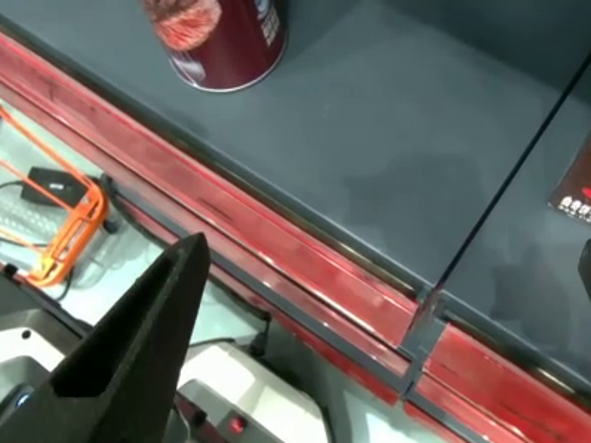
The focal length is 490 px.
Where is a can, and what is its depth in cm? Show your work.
Pixel: (222, 36)
Endpoints: (165, 45), (285, 45)
Apparent span = 285 − 165 = 120 px
Real span ≈ 6.1 cm
Depth = focal length × real span ÷ apparent span = 490 × 6.1 ÷ 120 = 24.9 cm
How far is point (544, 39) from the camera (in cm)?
25.7
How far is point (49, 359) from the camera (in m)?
0.363
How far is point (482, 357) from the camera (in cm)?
22.4
